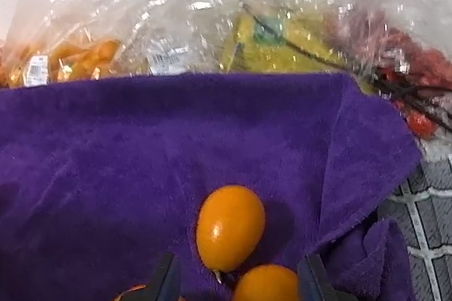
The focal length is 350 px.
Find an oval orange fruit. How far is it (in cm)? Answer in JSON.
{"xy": [231, 217], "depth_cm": 15.7}
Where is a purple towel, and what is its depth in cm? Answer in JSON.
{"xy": [102, 171], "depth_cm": 22.6}
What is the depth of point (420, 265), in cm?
15.9
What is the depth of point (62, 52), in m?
0.302
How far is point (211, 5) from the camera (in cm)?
26.8
